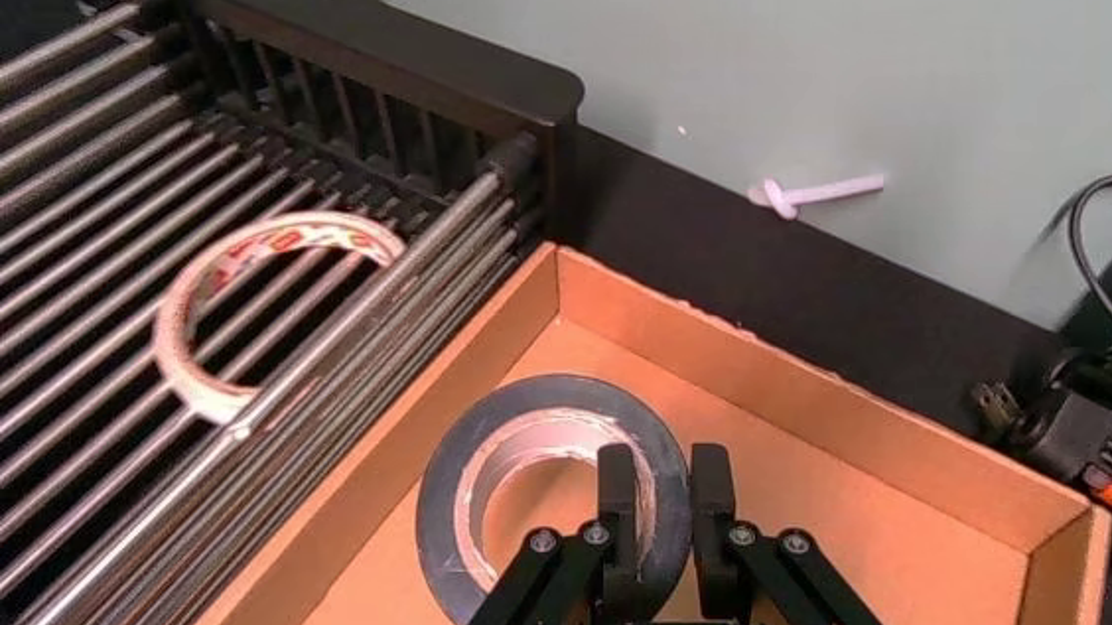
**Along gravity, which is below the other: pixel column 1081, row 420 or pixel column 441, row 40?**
pixel column 1081, row 420

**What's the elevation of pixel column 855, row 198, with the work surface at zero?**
roughly 0.8 inches

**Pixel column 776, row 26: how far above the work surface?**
roughly 3.5 inches

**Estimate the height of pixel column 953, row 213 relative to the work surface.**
roughly 1.4 inches

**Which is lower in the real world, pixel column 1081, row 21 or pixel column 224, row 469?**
pixel column 224, row 469

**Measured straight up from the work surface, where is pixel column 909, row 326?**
roughly 0.0 inches

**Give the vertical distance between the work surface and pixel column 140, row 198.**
roughly 0.0 inches

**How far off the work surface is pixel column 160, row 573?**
roughly 1.9 inches

